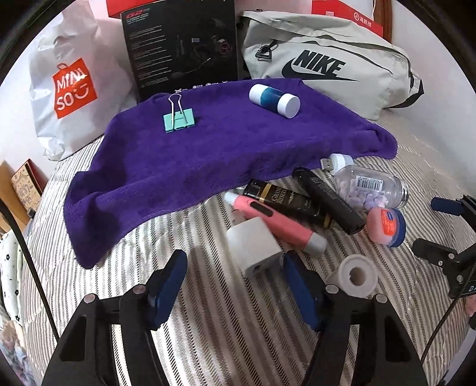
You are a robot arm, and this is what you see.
Split the photo with one vertical cut so the white square plastic charger block near (255, 249) and the mint green binder clip near (179, 119) land in different parts: is the white square plastic charger block near (255, 249) in the right or left part?
=> right
Hit the purple terry towel near (146, 172) sideways toward the farthest side edge of the frame. Which way is that, right or left?
=> right
Looking from the camera, on which side of the white square plastic charger block near (255, 249) would you find the mint green binder clip near (179, 119), left or right?
=> left
